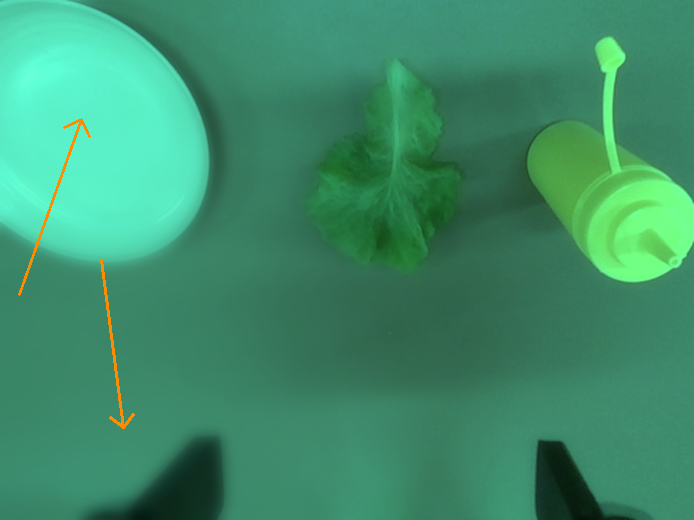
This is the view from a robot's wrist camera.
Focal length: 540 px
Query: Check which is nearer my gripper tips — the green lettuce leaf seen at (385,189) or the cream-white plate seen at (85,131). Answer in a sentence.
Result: The green lettuce leaf, it's closer.
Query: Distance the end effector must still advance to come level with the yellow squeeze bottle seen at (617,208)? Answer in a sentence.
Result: The yellow squeeze bottle seen at (617,208) is 13.0 cm ahead.
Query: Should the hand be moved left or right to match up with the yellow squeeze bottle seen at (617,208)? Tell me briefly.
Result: Hmm, right.
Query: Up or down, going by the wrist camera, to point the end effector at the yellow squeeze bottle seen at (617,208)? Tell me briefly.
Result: Up, in the image.
